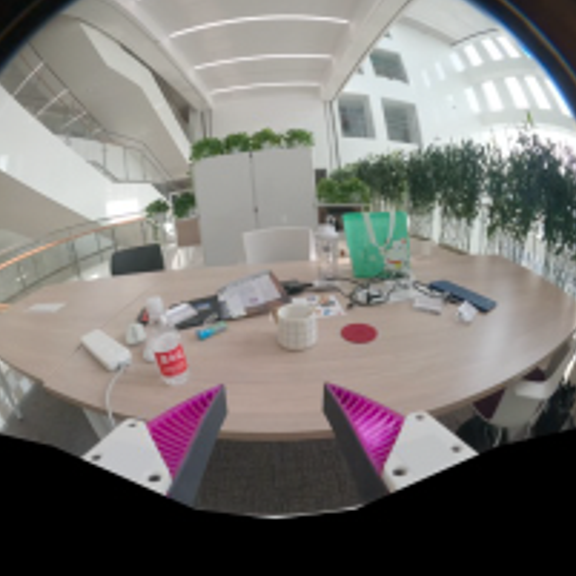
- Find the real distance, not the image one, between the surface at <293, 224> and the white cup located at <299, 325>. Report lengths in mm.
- 2797 mm
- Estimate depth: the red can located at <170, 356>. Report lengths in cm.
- 43.8 cm
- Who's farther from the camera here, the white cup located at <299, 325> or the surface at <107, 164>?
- The surface at <107, 164>
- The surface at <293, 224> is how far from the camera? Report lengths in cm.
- 318.7 cm
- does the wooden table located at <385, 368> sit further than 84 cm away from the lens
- No
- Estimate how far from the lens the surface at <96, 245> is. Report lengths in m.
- 3.462 m
